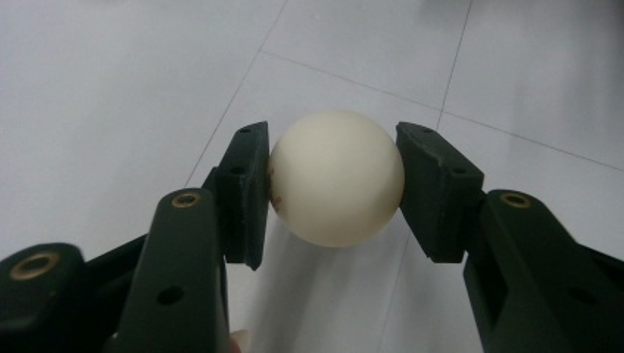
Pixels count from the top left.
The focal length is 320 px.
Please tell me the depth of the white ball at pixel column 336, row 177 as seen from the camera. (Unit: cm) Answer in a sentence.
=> The white ball at pixel column 336, row 177 lies at roughly 7.3 centimetres from the camera.
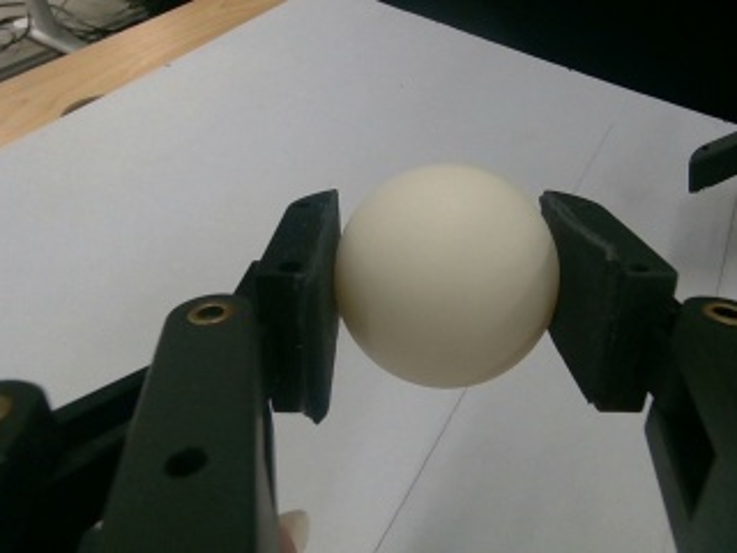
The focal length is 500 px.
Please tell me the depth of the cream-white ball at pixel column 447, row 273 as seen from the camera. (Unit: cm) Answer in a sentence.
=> The cream-white ball at pixel column 447, row 273 lies at roughly 9.1 centimetres from the camera.
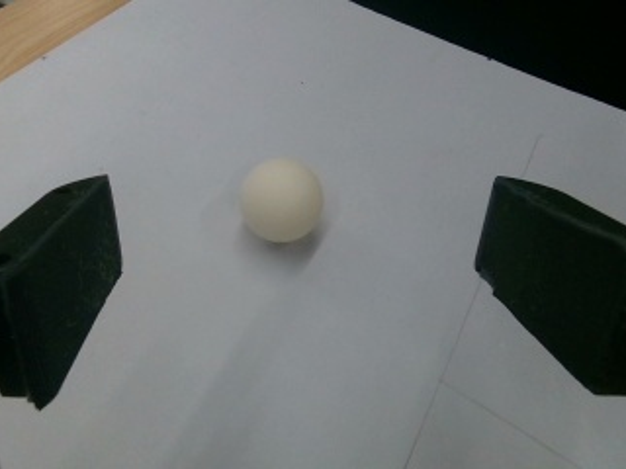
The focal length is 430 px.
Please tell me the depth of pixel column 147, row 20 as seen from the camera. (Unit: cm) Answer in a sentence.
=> Pixel column 147, row 20 lies at roughly 29.9 centimetres from the camera.
